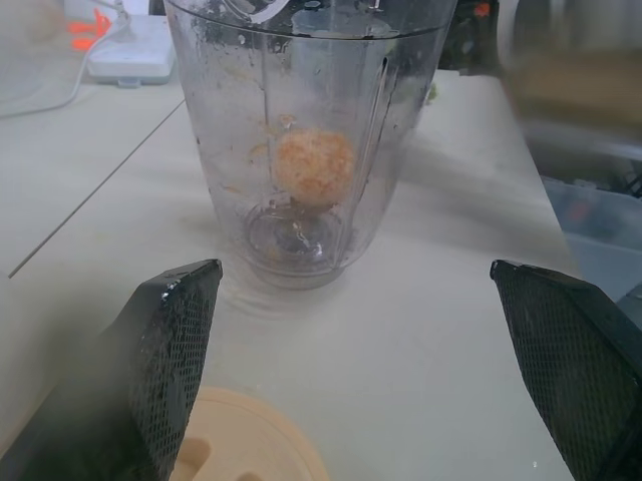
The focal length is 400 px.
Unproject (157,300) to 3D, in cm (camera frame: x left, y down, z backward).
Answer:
(2.7, 1.0, -6.5)

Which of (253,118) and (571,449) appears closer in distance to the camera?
(571,449)

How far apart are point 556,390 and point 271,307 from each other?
0.18 meters

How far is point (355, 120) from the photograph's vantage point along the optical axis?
0.522ft

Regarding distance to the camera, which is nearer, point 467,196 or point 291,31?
point 291,31

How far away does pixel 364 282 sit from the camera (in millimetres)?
262

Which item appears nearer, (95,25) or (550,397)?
(550,397)

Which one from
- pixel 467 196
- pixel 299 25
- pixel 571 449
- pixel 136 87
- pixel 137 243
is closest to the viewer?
pixel 571 449

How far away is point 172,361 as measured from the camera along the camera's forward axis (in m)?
0.07

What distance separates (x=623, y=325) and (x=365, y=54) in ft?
0.36

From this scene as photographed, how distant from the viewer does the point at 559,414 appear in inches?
2.83

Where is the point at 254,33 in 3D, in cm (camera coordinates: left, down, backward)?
(2.1, -6.8, -12.8)

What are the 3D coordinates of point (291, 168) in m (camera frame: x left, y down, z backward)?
(0.013, -0.033, -0.178)

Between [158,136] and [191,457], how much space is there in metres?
0.30

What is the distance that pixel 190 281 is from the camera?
0.08 metres

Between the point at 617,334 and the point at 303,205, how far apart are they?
150 mm

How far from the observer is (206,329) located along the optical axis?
0.09m

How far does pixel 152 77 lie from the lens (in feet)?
1.48

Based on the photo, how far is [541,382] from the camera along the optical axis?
78mm

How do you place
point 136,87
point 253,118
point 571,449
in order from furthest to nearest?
point 136,87
point 253,118
point 571,449

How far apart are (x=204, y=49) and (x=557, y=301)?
13.5 cm

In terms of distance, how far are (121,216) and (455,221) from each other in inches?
10.05

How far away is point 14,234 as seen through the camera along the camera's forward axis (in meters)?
0.27
